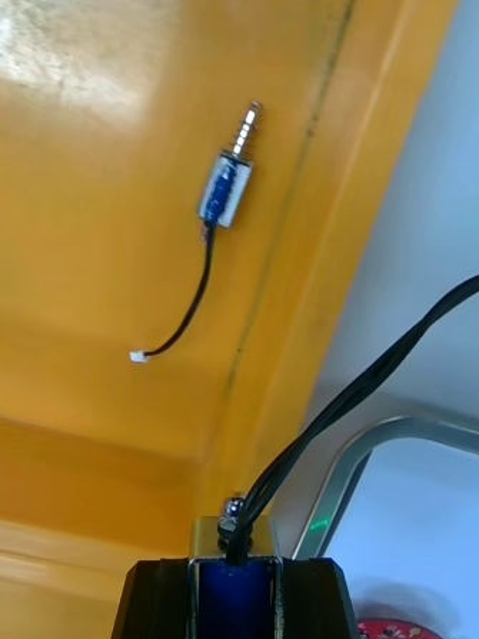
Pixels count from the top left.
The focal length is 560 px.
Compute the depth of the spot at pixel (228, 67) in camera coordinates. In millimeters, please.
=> Depth: 233 millimeters.
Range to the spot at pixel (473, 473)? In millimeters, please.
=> The camera is 301 millimeters from the spot at pixel (473, 473).
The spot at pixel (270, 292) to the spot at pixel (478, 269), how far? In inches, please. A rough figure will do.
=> My estimate is 4 inches.
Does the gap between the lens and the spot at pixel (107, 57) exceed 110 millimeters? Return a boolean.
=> True
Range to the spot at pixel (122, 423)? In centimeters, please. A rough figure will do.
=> Roughly 28 centimeters.
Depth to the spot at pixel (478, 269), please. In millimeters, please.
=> Roughly 268 millimeters.
